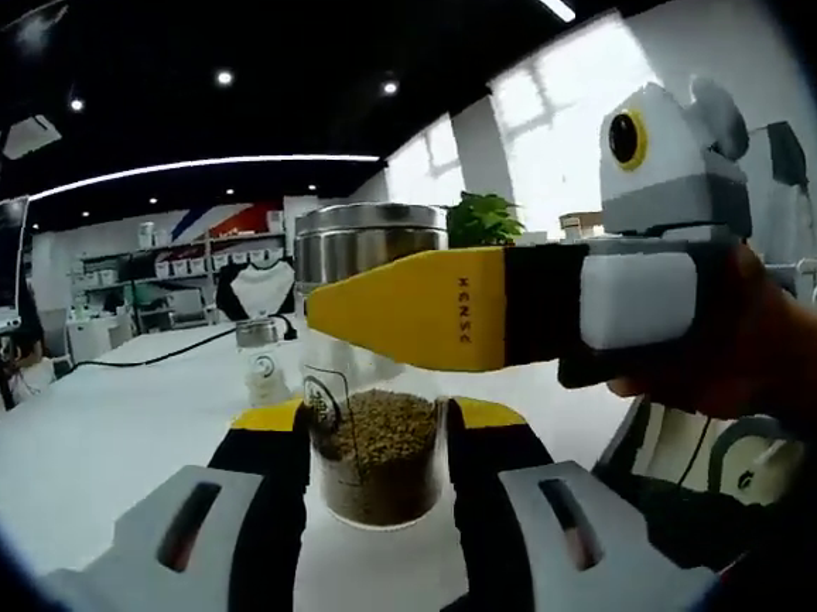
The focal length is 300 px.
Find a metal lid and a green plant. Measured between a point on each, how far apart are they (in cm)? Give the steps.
Metal lid: at (363, 215), depth ≈ 8.0 cm
Green plant: at (479, 222), depth ≈ 89.7 cm
Offset across the image ≈ 34.7 cm
Depth offset = 89.7 - 8.0 = 81.7 cm
Distance = √(offset across the image² + depth offset²) = √(34.7² + 81.7²) = 88.8 cm
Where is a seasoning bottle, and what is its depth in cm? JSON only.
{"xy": [373, 406], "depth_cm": 8.5}
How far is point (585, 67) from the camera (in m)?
1.560
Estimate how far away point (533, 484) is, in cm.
5.2
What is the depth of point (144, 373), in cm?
37.4
